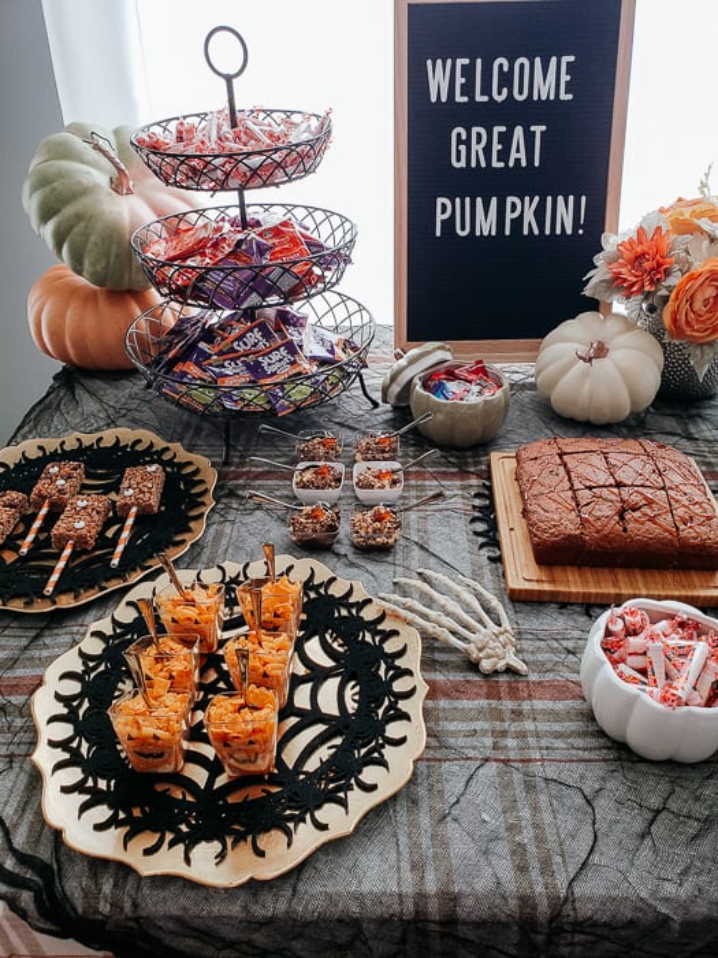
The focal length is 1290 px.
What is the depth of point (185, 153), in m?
1.429
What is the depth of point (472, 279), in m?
1.712
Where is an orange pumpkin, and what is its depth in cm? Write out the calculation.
Position in the image: (84, 319)
Edges: (28, 304), (126, 330)
Apparent size = sqrt((126 - 28)**2 + (330 - 304)**2) = 101 px
Real size ~ 13.7 cm
Distance from the camera = focal length * real size / apparent size = 1290 * 13.7 / 101 = 175.0 cm
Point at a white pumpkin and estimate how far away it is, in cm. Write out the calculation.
Position in the image: (598, 368)
Edges: (535, 370), (662, 367)
Apparent size = sqrt((662 - 535)**2 + (370 - 367)**2) = 127 px
Real size ~ 15.9 cm
Distance from the camera = focal length * real size / apparent size = 1290 * 15.9 / 127 = 161.5 cm
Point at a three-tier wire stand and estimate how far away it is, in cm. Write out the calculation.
Position in the image: (257, 277)
Edges: (216, 26), (261, 412)
Apparent size = sqrt((261 - 216)**2 + (412 - 26)**2) = 389 px
Real size ~ 46.0 cm
Distance from the camera = focal length * real size / apparent size = 1290 * 46.0 / 389 = 152.5 cm
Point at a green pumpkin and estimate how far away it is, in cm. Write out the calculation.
Position in the image: (96, 201)
Edges: (62, 132), (138, 289)
Apparent size = sqrt((138 - 62)**2 + (289 - 132)**2) = 174 px
Real size ~ 22.7 cm
Distance from the camera = focal length * real size / apparent size = 1290 * 22.7 / 174 = 168.3 cm
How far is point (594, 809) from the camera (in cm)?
116.1
